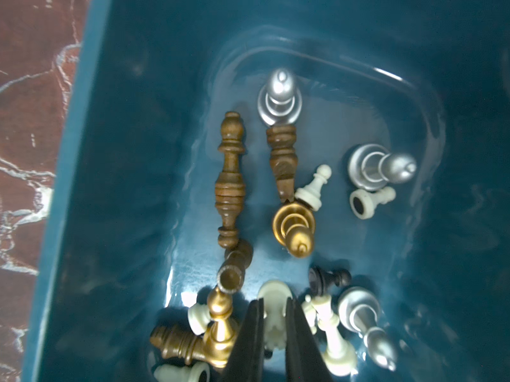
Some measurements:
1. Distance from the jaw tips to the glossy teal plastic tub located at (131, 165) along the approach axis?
0.015 metres
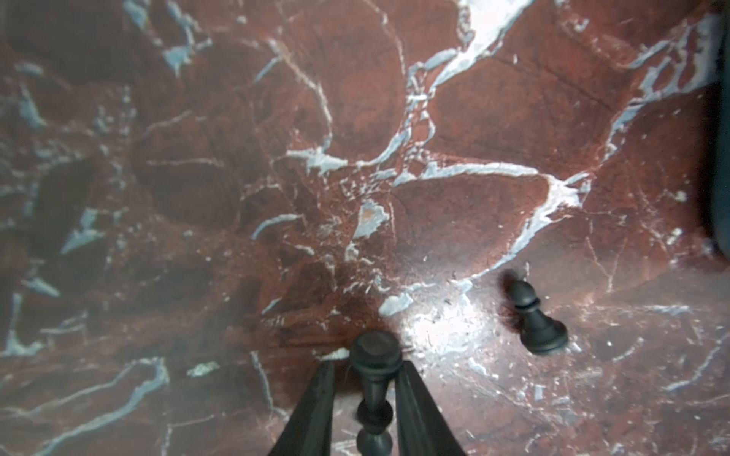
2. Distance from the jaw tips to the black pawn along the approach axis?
0.008 metres
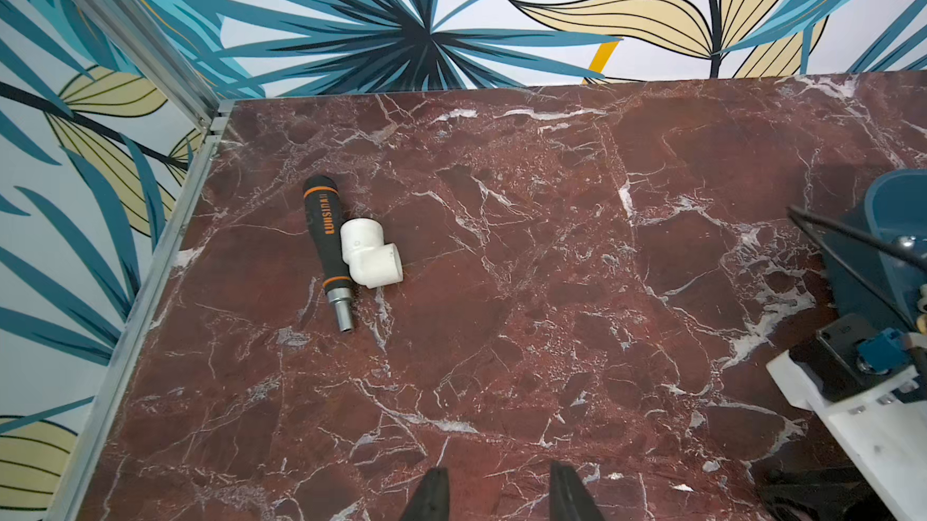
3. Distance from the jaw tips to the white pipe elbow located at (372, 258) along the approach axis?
0.227 metres
